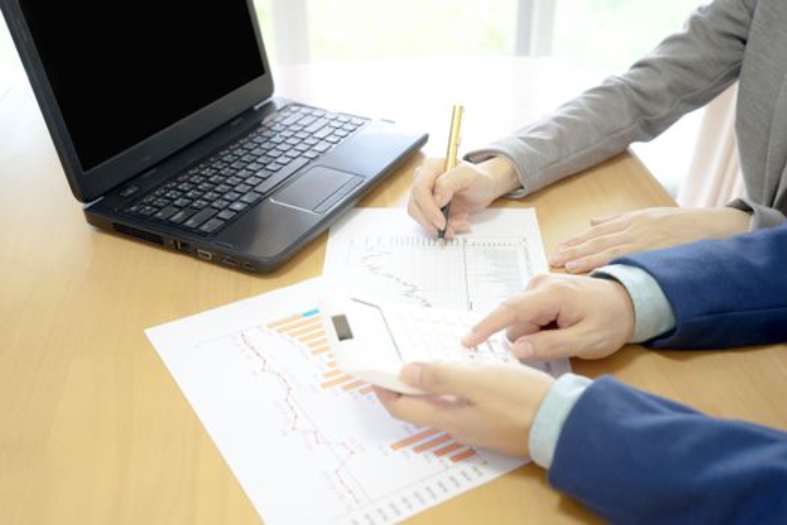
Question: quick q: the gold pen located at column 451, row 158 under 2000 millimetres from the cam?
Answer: Yes

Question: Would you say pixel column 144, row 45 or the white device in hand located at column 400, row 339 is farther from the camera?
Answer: It would be pixel column 144, row 45.

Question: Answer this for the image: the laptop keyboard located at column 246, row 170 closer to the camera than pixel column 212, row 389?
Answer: No

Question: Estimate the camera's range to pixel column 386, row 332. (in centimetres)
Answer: I'd say 92.3 centimetres.

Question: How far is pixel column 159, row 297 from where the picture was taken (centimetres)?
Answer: The camera is 104.2 centimetres from pixel column 159, row 297.

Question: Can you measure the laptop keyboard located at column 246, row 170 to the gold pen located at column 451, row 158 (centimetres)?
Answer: Close to 22.0 centimetres.

